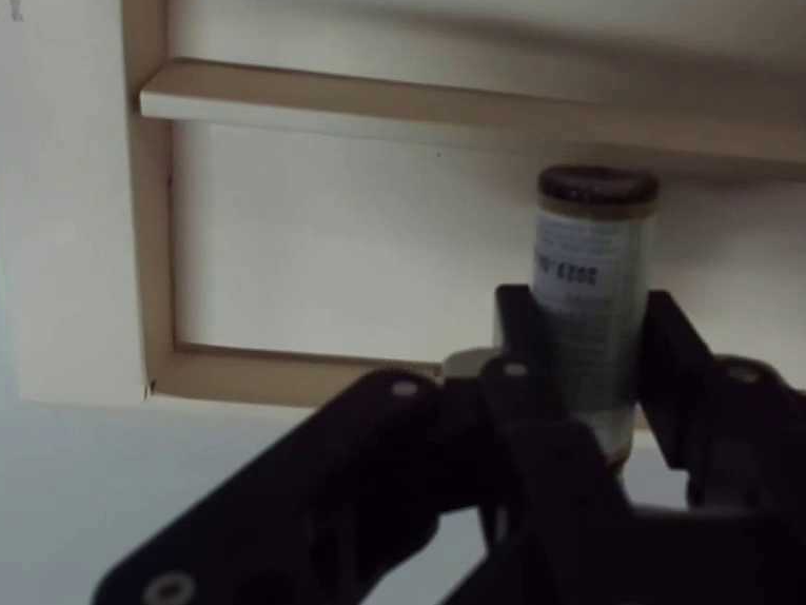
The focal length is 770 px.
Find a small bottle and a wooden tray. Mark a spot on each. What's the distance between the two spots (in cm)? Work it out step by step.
Small bottle: pixel (594, 277), depth ≈ 15.7 cm
Wooden tray: pixel (71, 219), depth ≈ 20.1 cm
Gap in the image plane ≈ 12.9 cm
Depth gap = 20.1 - 15.7 = 4.4 cm
Distance = √(gap in the image plane² + depth gap²) = √(12.9² + 4.4²) = 13.6 cm
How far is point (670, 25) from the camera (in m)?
0.205
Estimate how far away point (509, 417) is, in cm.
11.1
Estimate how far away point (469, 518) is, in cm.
27.5
